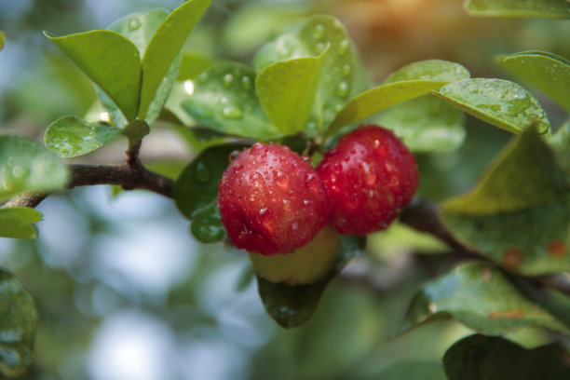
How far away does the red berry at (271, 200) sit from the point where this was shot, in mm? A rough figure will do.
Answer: 130 millimetres
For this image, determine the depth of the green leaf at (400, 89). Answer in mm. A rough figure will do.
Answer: 131 millimetres
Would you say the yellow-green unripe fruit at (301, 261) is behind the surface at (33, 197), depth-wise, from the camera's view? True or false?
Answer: true
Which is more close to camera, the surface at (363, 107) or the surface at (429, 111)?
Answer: the surface at (363, 107)
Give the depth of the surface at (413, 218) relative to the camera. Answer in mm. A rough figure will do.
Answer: 165 millimetres
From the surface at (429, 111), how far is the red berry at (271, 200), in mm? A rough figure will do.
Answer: 53 millimetres
